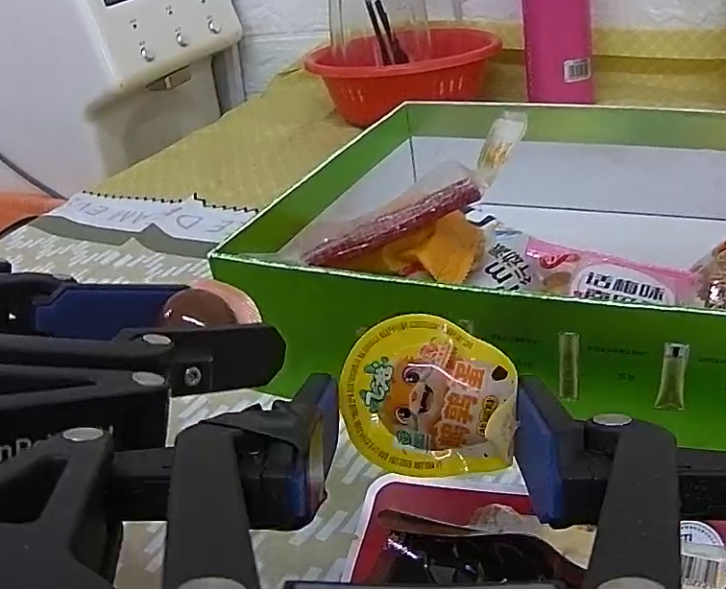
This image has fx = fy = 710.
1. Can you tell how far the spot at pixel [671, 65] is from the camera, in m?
around 0.612 m
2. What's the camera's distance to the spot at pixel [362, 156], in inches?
around 15.7 in
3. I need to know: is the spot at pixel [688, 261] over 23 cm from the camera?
yep
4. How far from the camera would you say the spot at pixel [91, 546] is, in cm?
around 7.5 cm
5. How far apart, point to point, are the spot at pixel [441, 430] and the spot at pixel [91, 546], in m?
around 0.081 m
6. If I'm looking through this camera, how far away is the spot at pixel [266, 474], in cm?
around 9.7 cm
